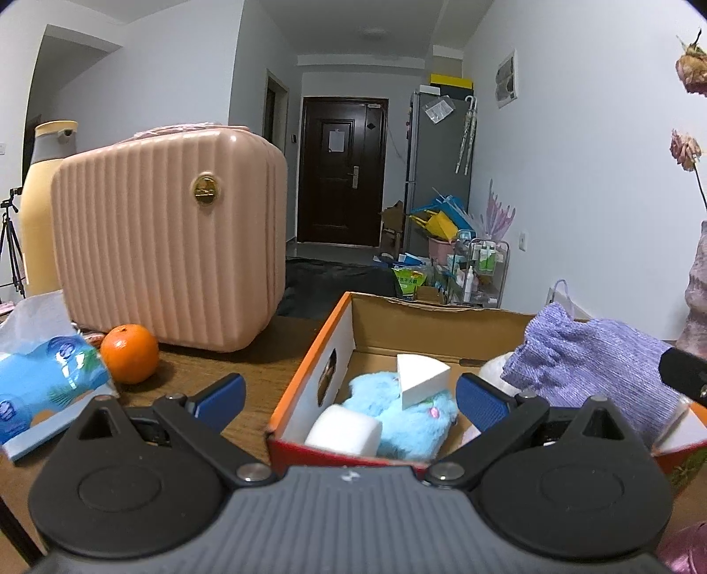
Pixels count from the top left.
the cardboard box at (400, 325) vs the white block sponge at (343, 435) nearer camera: white block sponge
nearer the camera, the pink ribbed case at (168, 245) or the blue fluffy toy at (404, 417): blue fluffy toy
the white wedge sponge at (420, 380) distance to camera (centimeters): 22.2
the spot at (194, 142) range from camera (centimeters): 25.2
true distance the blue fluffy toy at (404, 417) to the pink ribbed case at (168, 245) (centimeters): 26.3
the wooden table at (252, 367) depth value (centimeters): 32.7
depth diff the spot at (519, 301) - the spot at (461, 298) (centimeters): -35.1
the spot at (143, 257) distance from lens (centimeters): 29.0
